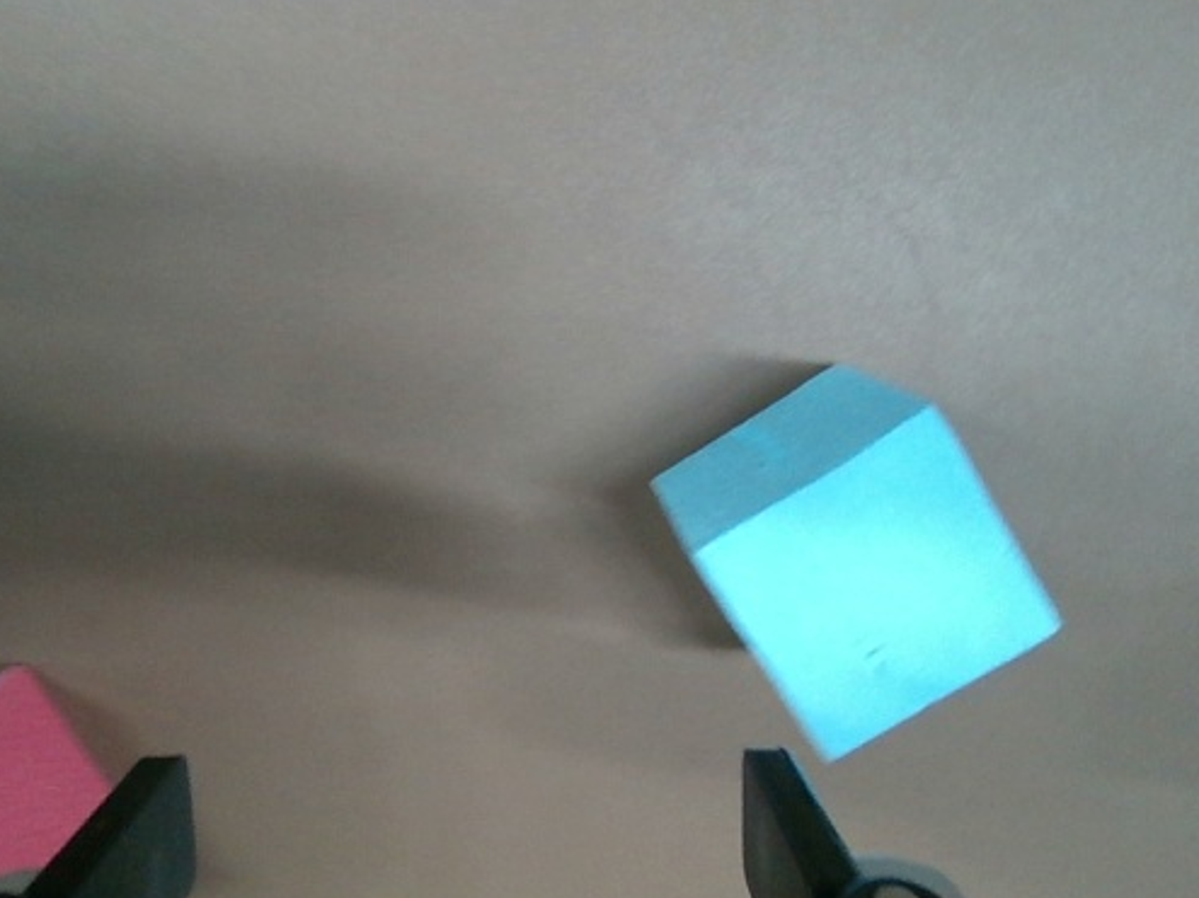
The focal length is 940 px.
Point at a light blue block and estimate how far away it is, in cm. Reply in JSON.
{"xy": [841, 526], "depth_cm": 19.8}
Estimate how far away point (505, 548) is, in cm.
25.8
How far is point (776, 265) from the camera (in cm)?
24.3
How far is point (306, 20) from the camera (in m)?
0.228
